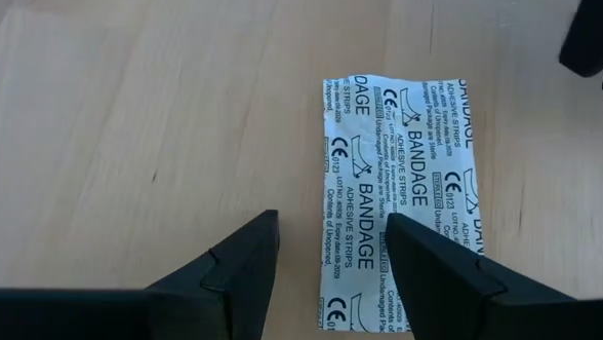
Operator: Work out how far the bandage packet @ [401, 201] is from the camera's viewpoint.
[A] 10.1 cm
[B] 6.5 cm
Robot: [A]
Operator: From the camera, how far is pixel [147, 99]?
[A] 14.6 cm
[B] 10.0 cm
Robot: [B]
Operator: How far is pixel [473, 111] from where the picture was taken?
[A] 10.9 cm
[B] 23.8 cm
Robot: [A]
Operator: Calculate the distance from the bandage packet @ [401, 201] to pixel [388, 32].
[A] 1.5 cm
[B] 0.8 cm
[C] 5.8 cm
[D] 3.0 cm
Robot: [C]
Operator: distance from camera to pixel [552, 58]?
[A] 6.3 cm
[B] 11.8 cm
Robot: [B]
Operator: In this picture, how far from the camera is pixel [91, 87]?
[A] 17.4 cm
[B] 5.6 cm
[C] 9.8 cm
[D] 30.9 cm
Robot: [C]
